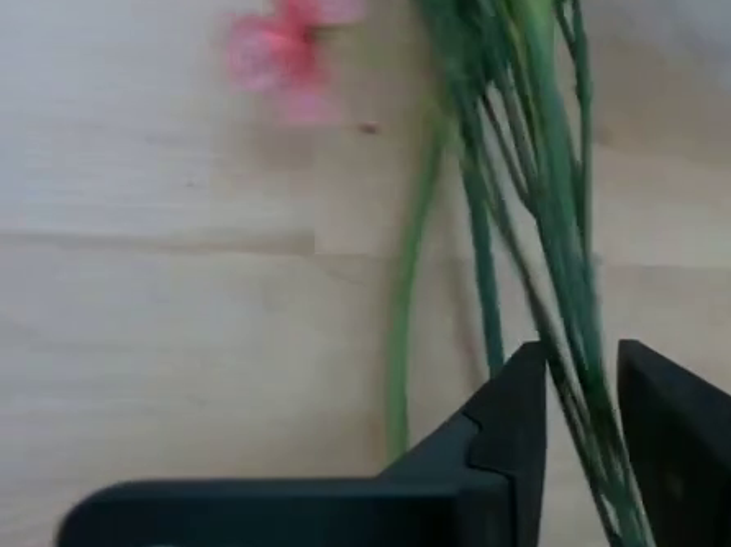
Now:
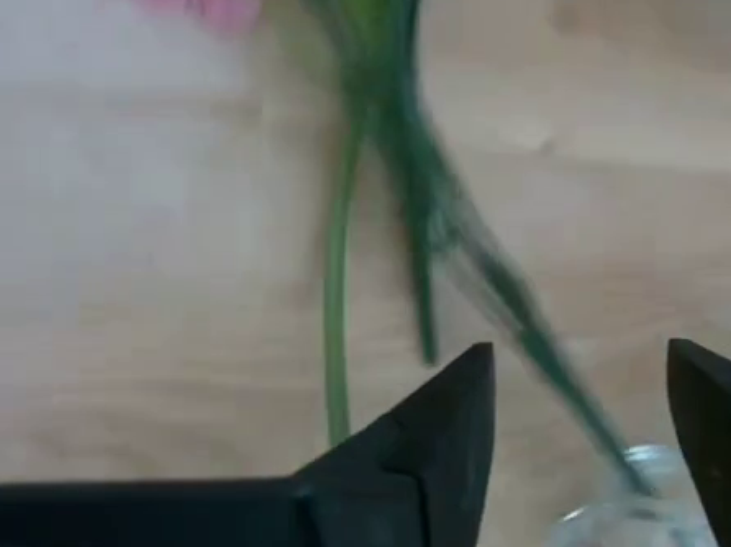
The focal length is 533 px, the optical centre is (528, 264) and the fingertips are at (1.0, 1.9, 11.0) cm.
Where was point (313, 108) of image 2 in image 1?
[370, 245]
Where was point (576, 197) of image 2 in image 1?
[633, 307]
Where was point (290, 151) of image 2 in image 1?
[349, 283]
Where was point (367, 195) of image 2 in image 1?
[428, 322]
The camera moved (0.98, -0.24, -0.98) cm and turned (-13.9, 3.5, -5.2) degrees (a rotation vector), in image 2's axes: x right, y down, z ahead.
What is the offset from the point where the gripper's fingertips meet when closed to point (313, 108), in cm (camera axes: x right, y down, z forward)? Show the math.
In image 1: (370, 245)
Lens distortion: small
Without the rotation = (370, 245) rotated by (13.9, -3.5, 5.2) degrees = (335, 93)
Shift in x = 335 − 313 = 22 px
Pixels from centre = 335 − 528 = -193 px
Depth = (focal length × move right − pixels from centre × move ahead) ÷ shift = (533 × 0.98 − (-193) × (-0.98)) ÷ 22 = (522.34 − 189.14) ÷ 22 = 333.2 ÷ 22 = 15.1 cm
Right of the camera = (x − centre x) × depth ÷ focal length = (313 − 528) × 15.1 ÷ 533 = -6.1 cm
Down from the camera = (y − centre y) × depth ÷ focal length = (108 − 264) × 15.1 ÷ 533 = -4.4 cm
Offset = (right, down, depth) − fingertips = (-6.1, -4.4, 15.1) − (1.0, 1.9, 11.0) = (-7.1, -6.3, 4.1) cm
Would closing now pinch that exact spot? no
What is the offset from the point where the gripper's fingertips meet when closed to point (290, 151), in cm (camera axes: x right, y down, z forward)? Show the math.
In image 1: (349, 283)
Lens distortion: small
Without the rotation = (349, 283) rotated by (13.9, -3.5, 5.2) degrees = (312, 132)
Shift in x = 312 − 290 = 22 px
Pixels from centre = 312 − 528 = -216 px
Depth = (focal length × move right − pixels from centre × move ahead) ÷ shift = (533 × 0.98 − (-216) × (-0.98)) ÷ 22 = (522.34 − 211.68) ÷ 22 = 310.66 ÷ 22 = 14.1 cm
Right of the camera = (x − centre x) × depth ÷ focal length = (290 − 528) × 14.1 ÷ 533 = -6.3 cm
Down from the camera = (y − centre y) × depth ÷ focal length = (151 − 264) × 14.1 ÷ 533 = -3.0 cm
Offset = (right, down, depth) − fingertips = (-6.3, -3.0, 14.1) − (1.0, 1.9, 11.0) = (-7.3, -4.9, 3.1) cm
Would closing now pinch that exact spot? no
